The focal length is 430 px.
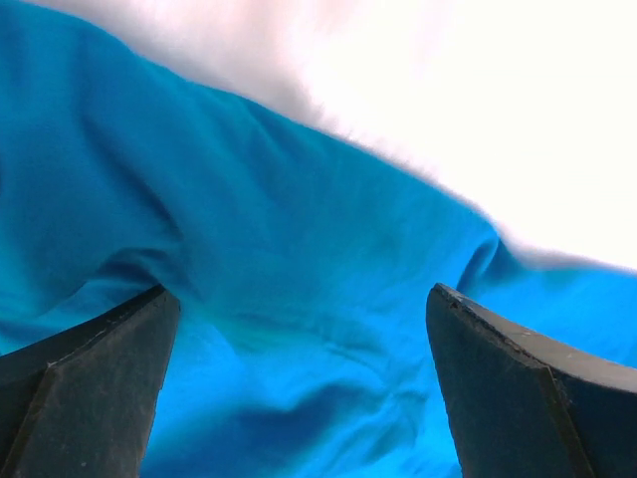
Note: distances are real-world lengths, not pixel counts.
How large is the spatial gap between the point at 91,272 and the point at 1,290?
0.025 m

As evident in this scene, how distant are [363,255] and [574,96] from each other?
9.3 centimetres

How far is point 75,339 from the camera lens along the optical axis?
3.60 inches

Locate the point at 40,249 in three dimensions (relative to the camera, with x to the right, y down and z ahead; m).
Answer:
(-0.081, 0.003, 0.120)

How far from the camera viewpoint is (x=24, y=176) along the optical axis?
0.364ft

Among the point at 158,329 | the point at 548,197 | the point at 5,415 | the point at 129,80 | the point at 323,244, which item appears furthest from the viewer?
the point at 548,197

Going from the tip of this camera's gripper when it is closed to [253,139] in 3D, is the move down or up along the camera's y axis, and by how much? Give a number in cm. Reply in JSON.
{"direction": "up", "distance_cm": 4.9}

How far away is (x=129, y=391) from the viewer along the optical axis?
0.357ft

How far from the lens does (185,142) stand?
12.0cm

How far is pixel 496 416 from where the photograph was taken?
3.82 inches

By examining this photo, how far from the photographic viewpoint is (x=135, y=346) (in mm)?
113

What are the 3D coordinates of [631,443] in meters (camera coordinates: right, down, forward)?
(0.041, 0.027, 0.059)

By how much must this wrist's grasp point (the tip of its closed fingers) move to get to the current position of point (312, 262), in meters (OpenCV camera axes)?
(0.005, -0.011, 0.009)

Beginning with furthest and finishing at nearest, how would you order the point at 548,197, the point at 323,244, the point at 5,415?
the point at 548,197 → the point at 323,244 → the point at 5,415

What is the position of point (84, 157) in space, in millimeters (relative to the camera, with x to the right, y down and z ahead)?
(-64, -22, 114)

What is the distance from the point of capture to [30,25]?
0.097 metres

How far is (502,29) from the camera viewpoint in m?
0.131

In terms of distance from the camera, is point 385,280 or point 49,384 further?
point 385,280

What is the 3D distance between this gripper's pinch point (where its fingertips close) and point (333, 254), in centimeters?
2.2

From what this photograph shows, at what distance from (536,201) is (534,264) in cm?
3.7

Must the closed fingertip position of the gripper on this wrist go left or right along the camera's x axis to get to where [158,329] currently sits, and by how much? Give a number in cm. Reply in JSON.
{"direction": "left", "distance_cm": 4.2}

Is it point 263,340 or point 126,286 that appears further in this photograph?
point 263,340

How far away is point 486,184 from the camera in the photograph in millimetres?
164

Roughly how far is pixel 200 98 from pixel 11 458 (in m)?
0.091

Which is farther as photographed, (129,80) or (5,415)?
(129,80)

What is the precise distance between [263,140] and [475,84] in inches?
2.75

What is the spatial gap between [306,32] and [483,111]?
0.067 m
